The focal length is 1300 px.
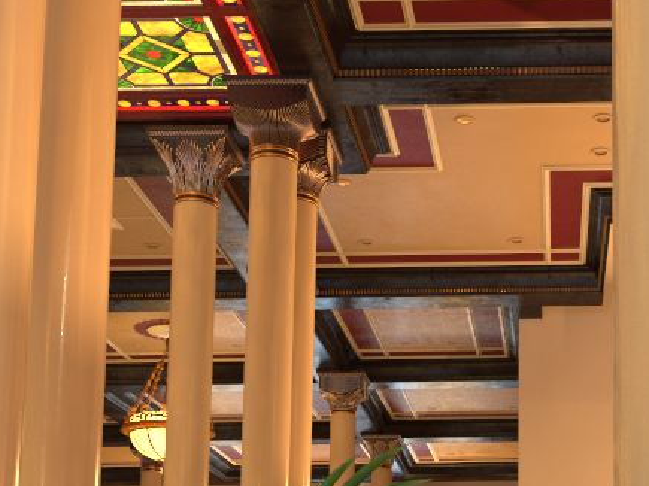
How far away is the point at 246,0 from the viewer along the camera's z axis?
10018 millimetres

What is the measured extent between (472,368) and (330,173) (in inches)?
312

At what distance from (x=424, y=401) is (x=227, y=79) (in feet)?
37.6

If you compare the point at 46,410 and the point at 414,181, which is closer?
the point at 46,410

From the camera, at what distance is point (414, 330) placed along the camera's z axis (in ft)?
57.3

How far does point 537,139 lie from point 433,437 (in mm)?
11166

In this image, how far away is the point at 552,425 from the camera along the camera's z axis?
15.3 meters

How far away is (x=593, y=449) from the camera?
15122 millimetres

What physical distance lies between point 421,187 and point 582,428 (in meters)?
4.02

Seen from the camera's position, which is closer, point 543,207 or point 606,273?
point 543,207

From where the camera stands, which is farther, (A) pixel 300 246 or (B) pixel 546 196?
(B) pixel 546 196

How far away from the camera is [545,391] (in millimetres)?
15472

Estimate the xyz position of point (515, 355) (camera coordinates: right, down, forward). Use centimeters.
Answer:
(262, 150, 1820)

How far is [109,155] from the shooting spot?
20.7ft

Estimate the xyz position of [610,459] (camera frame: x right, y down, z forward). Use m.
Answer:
(3.36, 2.47, 15.04)

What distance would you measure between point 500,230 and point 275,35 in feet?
15.6

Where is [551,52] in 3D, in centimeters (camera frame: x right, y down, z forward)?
(169, -142, 1025)

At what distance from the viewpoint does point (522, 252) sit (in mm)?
14514

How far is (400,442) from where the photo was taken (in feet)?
73.3

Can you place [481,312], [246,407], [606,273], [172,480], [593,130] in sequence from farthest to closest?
1. [481,312]
2. [606,273]
3. [593,130]
4. [172,480]
5. [246,407]

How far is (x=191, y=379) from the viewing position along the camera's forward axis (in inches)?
426

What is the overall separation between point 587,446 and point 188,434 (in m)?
6.18

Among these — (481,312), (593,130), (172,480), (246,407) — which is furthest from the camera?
(481,312)
